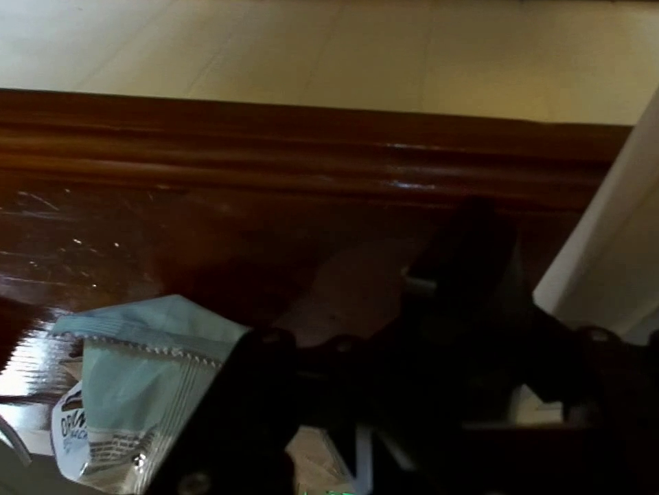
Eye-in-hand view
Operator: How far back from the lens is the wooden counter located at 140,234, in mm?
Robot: Close to 211 mm.
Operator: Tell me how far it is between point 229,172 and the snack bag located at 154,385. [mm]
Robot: Best guess: 83 mm.
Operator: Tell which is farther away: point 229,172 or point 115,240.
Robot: My answer is point 115,240.
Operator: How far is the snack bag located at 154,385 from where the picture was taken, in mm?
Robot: 192 mm from the camera.
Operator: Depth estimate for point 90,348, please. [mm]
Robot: Approximately 193 mm.
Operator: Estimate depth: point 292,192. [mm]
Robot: Estimated at 182 mm.
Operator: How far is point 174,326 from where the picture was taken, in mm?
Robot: The camera is 203 mm from point 174,326.
